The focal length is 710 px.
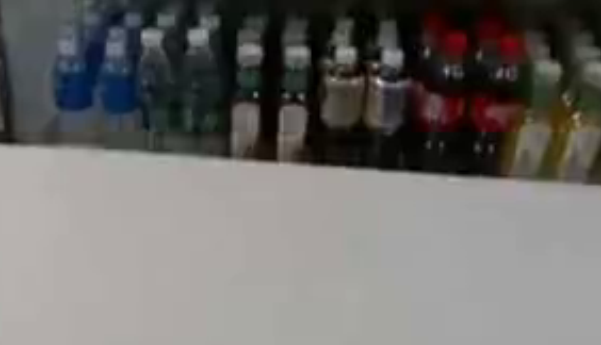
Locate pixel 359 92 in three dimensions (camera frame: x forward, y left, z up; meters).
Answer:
(1.112, -0.082, 0.118)

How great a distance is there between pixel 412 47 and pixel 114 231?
3.009ft

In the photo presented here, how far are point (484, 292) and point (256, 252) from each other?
0.093 metres

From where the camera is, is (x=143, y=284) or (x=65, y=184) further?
(x=65, y=184)

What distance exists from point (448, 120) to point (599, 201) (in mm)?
777

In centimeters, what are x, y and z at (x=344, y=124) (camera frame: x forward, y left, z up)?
(113.9, -6.2, 7.2)

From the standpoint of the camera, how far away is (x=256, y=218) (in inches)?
12.92

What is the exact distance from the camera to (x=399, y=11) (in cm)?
124.8

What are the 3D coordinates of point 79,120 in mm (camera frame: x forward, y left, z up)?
(1162, 374, 89)

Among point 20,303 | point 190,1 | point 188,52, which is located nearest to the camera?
point 20,303

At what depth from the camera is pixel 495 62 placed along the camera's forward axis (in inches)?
43.05

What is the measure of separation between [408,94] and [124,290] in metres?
0.899

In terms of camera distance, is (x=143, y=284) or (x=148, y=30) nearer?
(x=143, y=284)

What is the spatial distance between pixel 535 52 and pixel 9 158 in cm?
93.0

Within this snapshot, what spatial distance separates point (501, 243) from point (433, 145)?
0.827 meters

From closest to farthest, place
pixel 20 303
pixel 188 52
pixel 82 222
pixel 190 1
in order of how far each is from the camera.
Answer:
pixel 20 303 → pixel 82 222 → pixel 188 52 → pixel 190 1

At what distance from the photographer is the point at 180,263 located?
29.4 centimetres

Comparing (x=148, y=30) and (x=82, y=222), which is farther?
(x=148, y=30)

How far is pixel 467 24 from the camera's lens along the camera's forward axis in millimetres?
1164

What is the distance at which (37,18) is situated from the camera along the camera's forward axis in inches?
49.08

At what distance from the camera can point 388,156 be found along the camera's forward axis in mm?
1166

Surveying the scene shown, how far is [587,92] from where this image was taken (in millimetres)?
1116

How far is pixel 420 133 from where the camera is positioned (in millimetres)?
1144
